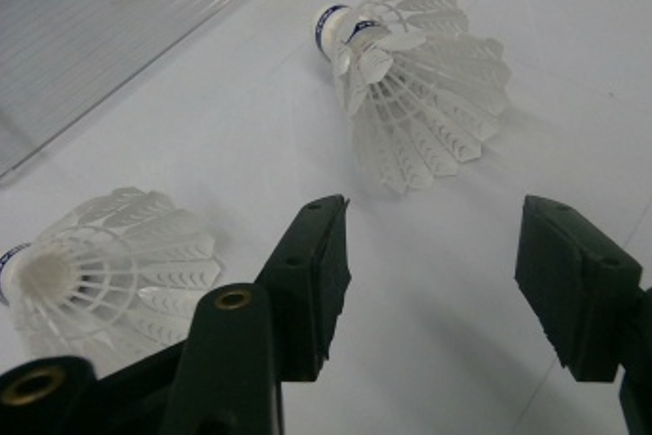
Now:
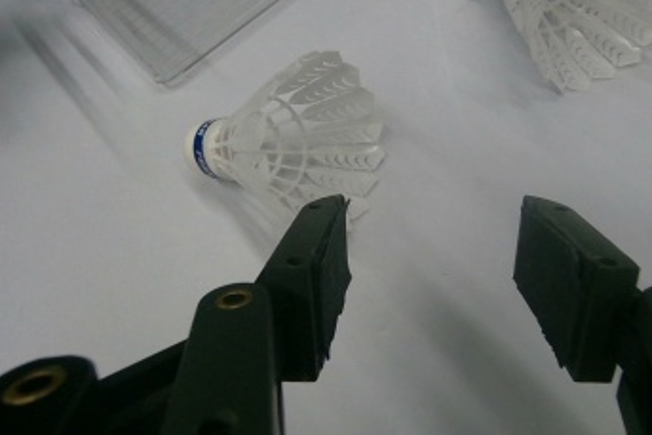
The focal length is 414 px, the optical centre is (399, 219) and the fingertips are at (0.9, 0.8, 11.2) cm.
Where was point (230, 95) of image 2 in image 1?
[65, 198]
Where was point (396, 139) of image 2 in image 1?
[235, 249]
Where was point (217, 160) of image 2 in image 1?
[25, 290]
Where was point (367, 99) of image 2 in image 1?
[190, 219]
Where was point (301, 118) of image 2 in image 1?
[123, 239]
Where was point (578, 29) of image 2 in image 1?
[423, 121]
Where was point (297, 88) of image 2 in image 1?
[105, 216]
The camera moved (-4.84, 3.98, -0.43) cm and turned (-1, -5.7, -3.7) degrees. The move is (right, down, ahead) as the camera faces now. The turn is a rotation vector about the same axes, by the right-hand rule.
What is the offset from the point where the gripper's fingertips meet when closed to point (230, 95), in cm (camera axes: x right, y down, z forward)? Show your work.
In image 1: (65, 198)
Lens distortion: small
Corrected for the turn = (65, 198) rotated by (1, 5.7, 3.7) degrees = (130, 174)
Parallax in x = 130 - 230 = -100 px
Pixels from centre = 130 - 399 = -269 px
Depth = (focal length · move right - pixels from centre · move ahead) / parallax = (414 · (-4.84) - (-269) · (-0.43)) / (-100) = (-2003.76 - 115.67) / (-100) = -2119.43 / (-100) = 21.2 cm
Right of the camera = (x - centre x) · depth / focal length = (230 - 399) · 21.2 / 414 = -8.7 cm
Down from the camera = (y - centre y) · depth / focal length = (95 - 219) · 21.2 / 414 = -6.3 cm
From the fingertips = (right, down, depth) - fingertips = (-8.7, -6.3, 21.2) - (0.9, 0.8, 11.2) = (-9.6, -7.1, 10.0) cm
If I closed now, would that point be between the fingertips? no
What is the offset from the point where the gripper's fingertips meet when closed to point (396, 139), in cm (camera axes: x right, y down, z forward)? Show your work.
In image 1: (235, 249)
Lens distortion: small
Corrected for the turn = (235, 249) rotated by (1, 5.7, 3.7) degrees = (280, 232)
Parallax in x = 280 - 396 = -116 px
Pixels from centre = 280 - 399 = -119 px
Depth = (focal length · move right - pixels from centre · move ahead) / parallax = (414 · (-4.84) - (-119) · (-0.43)) / (-116) = (-2003.76 - 51.17) / (-116) = -2054.93 / (-116) = 17.7 cm
Right of the camera = (x - centre x) · depth / focal length = (396 - 399) · 17.7 / 414 = -0.1 cm
Down from the camera = (y - centre y) · depth / focal length = (139 - 219) · 17.7 / 414 = -3.4 cm
From the fingertips = (right, down, depth) - fingertips = (-0.1, -3.4, 17.7) - (0.9, 0.8, 11.2) = (-1.0, -4.2, 6.5) cm
If I closed now, would that point be between the fingertips? no
